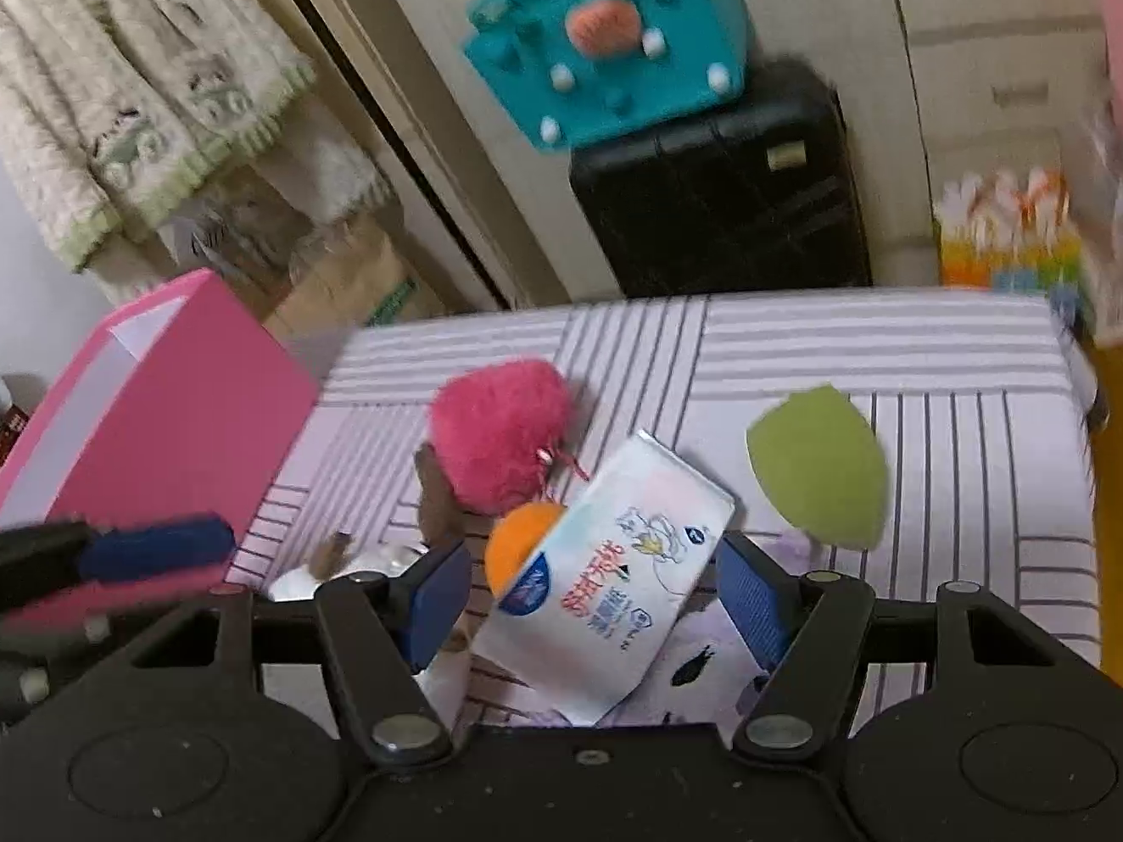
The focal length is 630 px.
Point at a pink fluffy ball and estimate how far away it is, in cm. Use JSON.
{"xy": [494, 418], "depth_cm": 22.8}
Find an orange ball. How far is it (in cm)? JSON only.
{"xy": [517, 532], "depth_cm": 18.4}
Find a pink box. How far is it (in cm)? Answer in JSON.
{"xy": [183, 406], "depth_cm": 28.0}
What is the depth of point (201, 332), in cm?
29.1
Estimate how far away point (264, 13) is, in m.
0.811
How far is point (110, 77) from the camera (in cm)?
64.9
